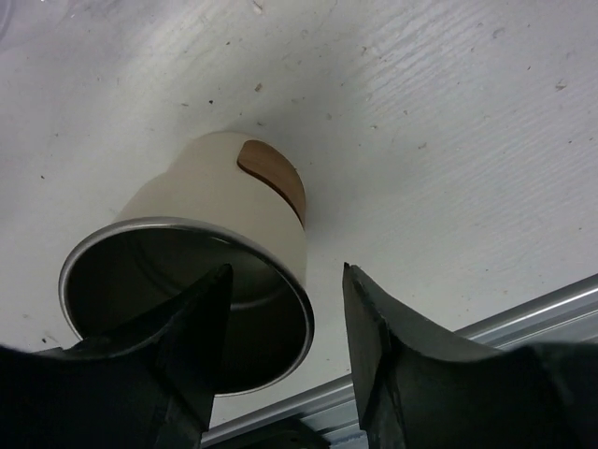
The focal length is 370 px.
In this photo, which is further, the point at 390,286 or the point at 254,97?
the point at 390,286

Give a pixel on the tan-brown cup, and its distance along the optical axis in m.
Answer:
(215, 206), 0.106 m

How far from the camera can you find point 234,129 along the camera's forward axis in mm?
162

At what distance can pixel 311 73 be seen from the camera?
148 millimetres

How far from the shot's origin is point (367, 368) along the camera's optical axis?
9.8 cm

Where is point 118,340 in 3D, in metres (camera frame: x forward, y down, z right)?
(0.075, 0.024, -0.039)

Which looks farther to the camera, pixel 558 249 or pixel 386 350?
pixel 558 249

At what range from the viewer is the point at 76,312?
11.2 centimetres

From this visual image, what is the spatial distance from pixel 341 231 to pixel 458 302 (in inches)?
3.48

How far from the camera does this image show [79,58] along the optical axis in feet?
0.483

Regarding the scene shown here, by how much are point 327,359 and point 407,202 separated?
0.433ft

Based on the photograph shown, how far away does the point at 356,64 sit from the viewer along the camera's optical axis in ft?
0.476

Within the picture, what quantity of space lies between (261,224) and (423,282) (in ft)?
0.433

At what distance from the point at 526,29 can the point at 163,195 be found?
145 millimetres

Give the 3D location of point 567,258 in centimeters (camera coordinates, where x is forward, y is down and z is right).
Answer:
(19.6, 1.7, 14.3)

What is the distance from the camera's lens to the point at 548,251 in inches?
7.61

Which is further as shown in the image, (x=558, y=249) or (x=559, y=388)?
(x=558, y=249)

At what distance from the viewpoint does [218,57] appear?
14.5 centimetres
